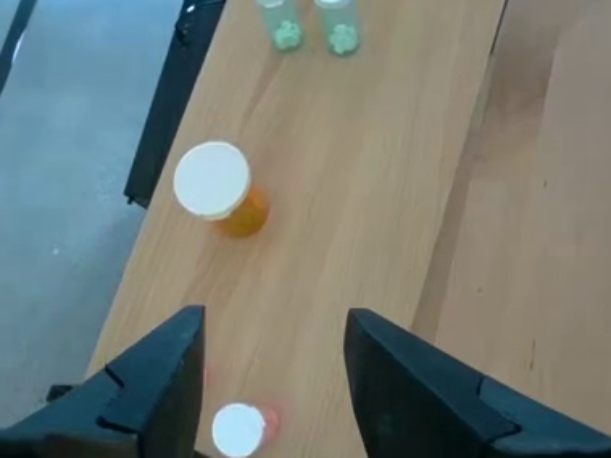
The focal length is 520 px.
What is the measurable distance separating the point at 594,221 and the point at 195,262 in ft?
1.094

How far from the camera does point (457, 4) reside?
37.9cm

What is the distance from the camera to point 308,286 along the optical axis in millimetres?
335

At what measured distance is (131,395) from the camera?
63 millimetres

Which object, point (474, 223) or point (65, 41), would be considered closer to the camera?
point (474, 223)

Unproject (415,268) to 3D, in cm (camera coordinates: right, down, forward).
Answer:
(6.5, 2.4, 33.0)

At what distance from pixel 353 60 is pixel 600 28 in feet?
0.912

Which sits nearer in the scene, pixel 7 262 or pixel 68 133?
pixel 7 262

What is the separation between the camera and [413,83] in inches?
14.41

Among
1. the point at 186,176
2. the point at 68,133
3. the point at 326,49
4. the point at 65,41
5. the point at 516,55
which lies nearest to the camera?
the point at 186,176

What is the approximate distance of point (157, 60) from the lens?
149.2 cm

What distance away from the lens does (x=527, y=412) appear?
6.7 centimetres

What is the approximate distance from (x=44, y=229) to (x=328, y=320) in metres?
1.301

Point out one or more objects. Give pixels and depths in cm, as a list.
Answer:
- pink-red bottle (242, 428): 26.4 cm

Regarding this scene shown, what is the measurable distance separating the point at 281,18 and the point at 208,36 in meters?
0.736

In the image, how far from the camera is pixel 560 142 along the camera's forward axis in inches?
19.30

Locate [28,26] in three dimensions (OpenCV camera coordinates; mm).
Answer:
(-914, -671, 1616)

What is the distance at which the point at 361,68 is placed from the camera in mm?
374
